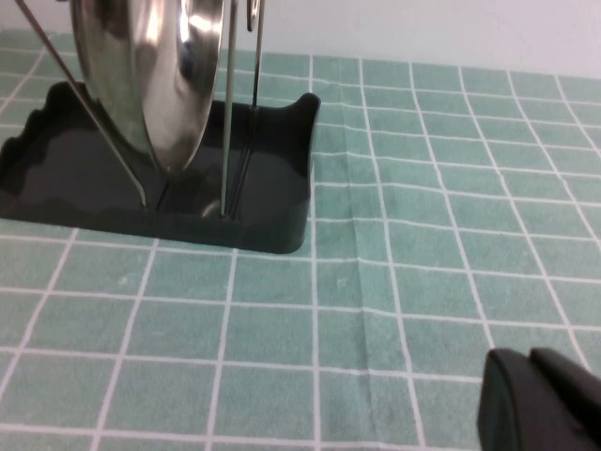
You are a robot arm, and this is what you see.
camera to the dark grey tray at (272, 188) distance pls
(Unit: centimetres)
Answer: 39.5 centimetres.
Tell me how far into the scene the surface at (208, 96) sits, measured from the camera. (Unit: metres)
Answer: 0.390 metres.
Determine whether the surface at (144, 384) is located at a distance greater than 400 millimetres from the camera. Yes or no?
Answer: No.
